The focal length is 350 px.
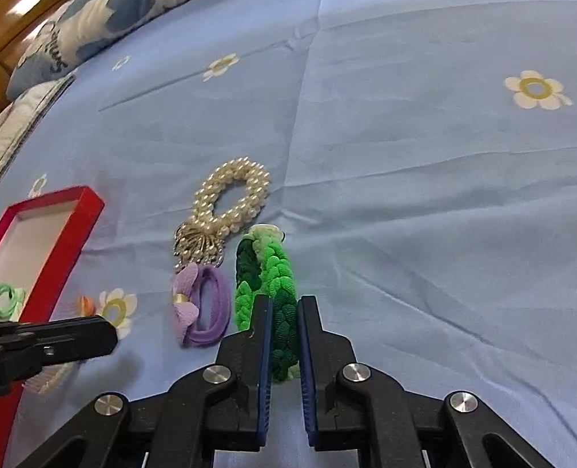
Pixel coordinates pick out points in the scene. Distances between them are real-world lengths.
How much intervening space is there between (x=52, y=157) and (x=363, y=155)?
48.4cm

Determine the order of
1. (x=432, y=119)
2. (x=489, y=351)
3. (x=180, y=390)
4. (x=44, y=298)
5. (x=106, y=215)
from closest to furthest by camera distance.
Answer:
1. (x=180, y=390)
2. (x=489, y=351)
3. (x=432, y=119)
4. (x=44, y=298)
5. (x=106, y=215)

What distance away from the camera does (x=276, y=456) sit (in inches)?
5.27

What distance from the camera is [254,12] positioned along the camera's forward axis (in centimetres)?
44.8

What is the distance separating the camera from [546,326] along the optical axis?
12.0cm

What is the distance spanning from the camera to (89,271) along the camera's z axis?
0.860ft

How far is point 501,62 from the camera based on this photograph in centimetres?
21.5

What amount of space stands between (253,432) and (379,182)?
6.48 inches

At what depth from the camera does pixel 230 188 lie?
9.62 inches

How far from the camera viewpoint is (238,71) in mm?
351

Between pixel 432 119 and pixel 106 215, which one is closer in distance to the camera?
pixel 432 119

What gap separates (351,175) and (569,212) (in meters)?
0.132

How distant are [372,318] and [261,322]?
74 millimetres

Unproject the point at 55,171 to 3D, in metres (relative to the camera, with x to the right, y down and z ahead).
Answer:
(-0.334, -0.085, 0.419)

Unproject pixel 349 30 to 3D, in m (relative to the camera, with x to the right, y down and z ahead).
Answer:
(0.064, -0.208, 0.315)

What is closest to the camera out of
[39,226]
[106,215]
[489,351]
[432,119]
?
[489,351]

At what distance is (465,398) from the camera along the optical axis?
0.069 m

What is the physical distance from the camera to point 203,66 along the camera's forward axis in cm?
39.6

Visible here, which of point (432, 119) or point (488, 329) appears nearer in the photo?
point (488, 329)

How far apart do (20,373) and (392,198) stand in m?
0.201

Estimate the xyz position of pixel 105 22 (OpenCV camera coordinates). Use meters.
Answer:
(-0.459, -0.525, 0.678)

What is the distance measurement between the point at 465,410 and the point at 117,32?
0.966 meters

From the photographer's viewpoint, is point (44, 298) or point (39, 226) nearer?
point (44, 298)
